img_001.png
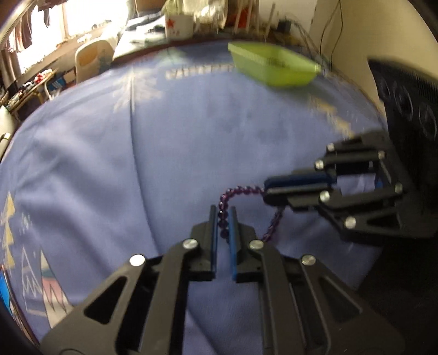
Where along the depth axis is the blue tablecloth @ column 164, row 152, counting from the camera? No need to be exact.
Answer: 17 cm or so.
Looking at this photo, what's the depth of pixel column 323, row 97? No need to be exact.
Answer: About 29 cm.
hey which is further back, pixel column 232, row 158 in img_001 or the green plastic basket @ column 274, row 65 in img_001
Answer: Looks like the green plastic basket @ column 274, row 65 in img_001.
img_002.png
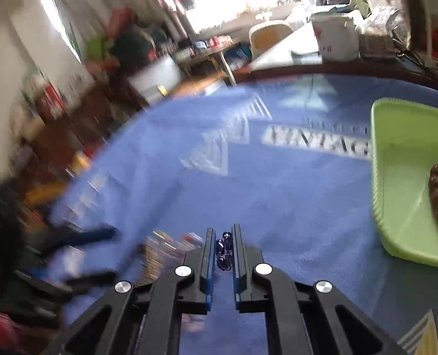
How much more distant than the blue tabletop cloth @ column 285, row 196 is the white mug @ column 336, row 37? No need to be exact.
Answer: Just about 4 cm.
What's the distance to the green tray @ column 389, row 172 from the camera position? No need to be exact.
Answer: That's 14 cm.
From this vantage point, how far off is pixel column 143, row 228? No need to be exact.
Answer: Close to 24 cm.
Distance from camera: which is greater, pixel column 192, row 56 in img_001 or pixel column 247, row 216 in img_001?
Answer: Pixel column 192, row 56 in img_001 is deeper.
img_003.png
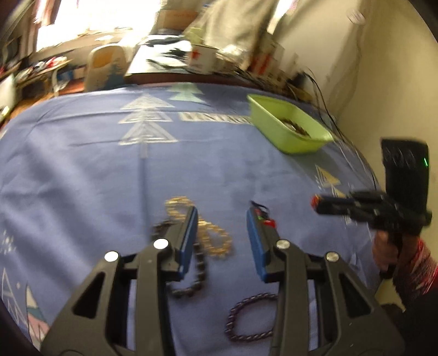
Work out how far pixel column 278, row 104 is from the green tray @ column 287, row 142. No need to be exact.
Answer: ~18 cm
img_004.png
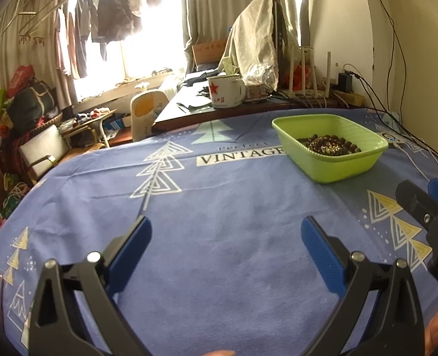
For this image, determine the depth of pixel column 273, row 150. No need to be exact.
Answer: Close to 33 cm.
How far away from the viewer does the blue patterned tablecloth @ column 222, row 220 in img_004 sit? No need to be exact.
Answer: 21 cm or so.
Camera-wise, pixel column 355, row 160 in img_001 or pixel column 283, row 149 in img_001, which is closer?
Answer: The closer one is pixel column 355, row 160 in img_001.
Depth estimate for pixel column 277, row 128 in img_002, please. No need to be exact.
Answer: Roughly 26 cm from the viewpoint.
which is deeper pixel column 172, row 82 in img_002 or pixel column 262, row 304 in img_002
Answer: That's pixel column 172, row 82 in img_002.
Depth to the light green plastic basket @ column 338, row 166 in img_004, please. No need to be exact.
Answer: I'd say 20 cm.
